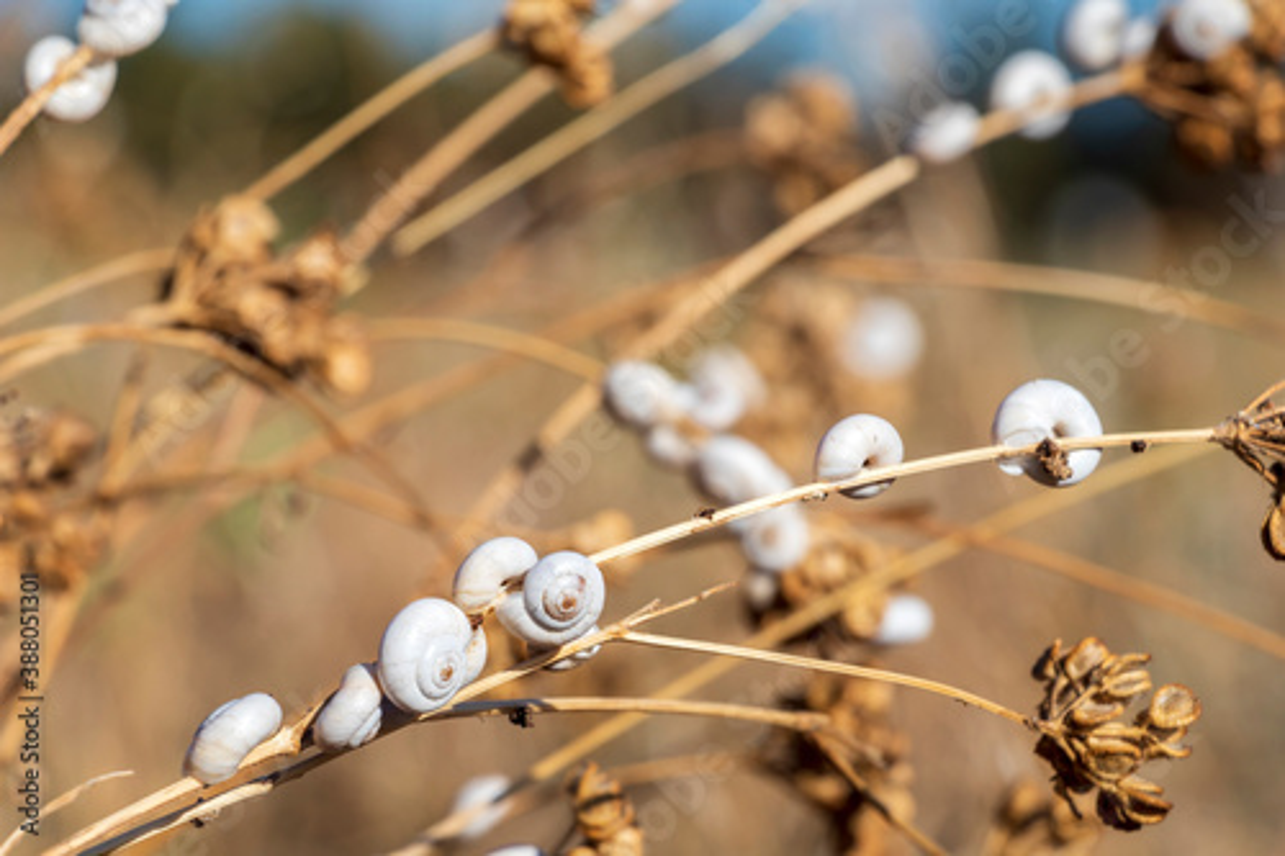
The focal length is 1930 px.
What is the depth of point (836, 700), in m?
0.285
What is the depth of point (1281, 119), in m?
0.319
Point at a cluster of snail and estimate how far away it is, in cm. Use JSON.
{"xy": [425, 651], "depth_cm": 17.3}
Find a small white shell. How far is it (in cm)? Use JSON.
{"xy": [425, 656], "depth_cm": 17.3}
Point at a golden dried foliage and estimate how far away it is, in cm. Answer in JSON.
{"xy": [268, 294], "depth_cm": 25.6}
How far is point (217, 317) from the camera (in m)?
0.255
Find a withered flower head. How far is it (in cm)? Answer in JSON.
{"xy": [1106, 731], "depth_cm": 19.6}
